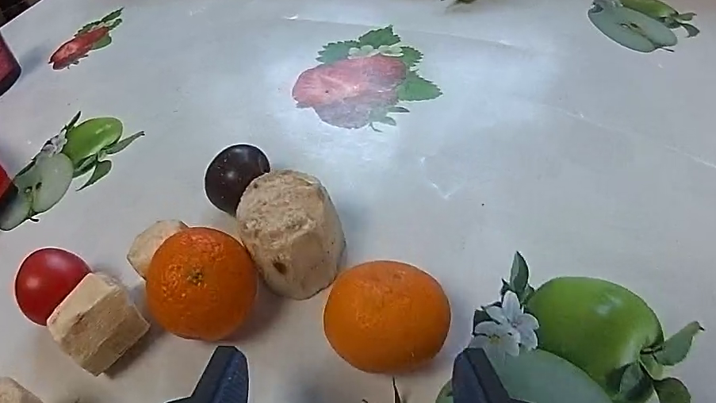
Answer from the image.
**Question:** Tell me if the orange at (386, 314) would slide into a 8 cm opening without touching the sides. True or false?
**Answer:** True.

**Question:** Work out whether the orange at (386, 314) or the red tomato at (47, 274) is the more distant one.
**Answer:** The farther one is the red tomato.

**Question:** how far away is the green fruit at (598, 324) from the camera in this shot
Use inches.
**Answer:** The camera is 5.7 in from the green fruit at (598, 324).

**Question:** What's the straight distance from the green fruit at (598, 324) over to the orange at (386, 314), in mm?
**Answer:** About 75 mm.

